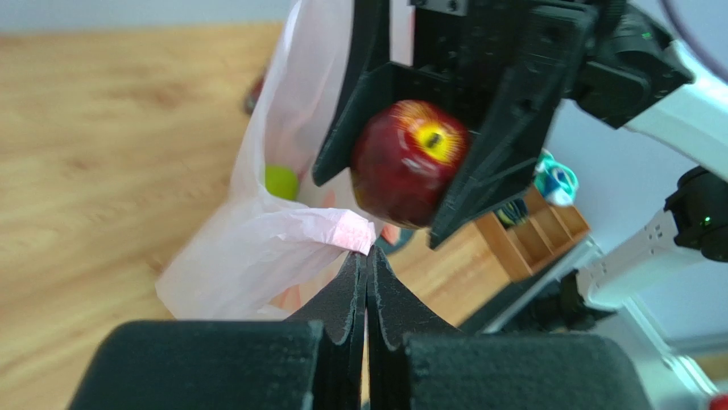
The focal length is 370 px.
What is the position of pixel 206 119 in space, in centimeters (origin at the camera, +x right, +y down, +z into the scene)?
(-26.5, -14.5, 59.9)

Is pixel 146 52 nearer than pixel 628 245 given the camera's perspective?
No

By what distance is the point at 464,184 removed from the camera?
0.179 m

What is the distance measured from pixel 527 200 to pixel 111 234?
0.737m

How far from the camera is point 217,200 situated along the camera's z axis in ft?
1.781

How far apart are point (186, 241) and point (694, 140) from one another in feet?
1.838

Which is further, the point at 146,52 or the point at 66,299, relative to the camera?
the point at 146,52

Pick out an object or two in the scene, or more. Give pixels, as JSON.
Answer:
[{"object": "plastic bag", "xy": [256, 247]}]

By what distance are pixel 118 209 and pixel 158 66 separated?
0.266 meters

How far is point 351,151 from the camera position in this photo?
22.3cm

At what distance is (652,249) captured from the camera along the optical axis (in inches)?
17.64

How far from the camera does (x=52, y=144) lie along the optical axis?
0.484m

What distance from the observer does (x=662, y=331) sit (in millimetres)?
820

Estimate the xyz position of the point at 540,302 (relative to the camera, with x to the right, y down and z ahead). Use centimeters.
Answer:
(31.3, 17.1, 67.3)

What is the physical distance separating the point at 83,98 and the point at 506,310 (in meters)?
0.764

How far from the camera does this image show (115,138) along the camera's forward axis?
523 mm

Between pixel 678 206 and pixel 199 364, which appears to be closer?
pixel 199 364

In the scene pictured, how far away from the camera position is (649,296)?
814 mm
